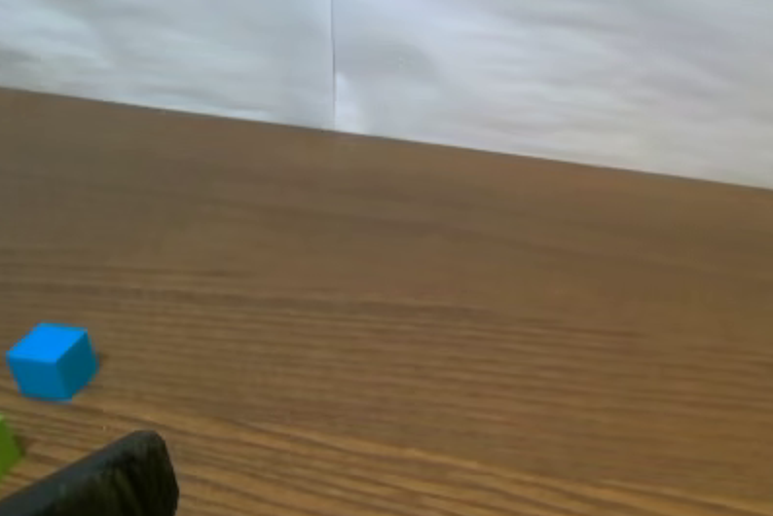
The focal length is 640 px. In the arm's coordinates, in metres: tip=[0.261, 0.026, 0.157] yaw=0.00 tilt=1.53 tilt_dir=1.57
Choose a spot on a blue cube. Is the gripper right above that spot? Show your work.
Blue cube: pixel (51, 361)
Spot straight below the gripper: below the image
Gap right in the image ≈ -0.201 m
Gap up in the image ≈ 0.172 m
Image right, in the arm's axes = (cos(yaw), sin(yaw)) = (cos(0.00), sin(0.00)) = (1.000, 0.000)
Image up, in the arm's axes = (-sin(yaw), cos(yaw)) = (0.000, 1.000)
Move = gap right × image right + gap up × image up = -0.201 × (1.000, 0.000) + 0.172 × (0.000, 1.000) = (-0.201, 0.172) m
Goal = tip + move = (0.261, 0.026) + (-0.201, 0.172) = (0.060, 0.198) m
Length of the move = √((-0.201)² + 0.172²) = 0.265 m
Lined up (within 0.02 m)? 0.265 ≥ 0.02, so no
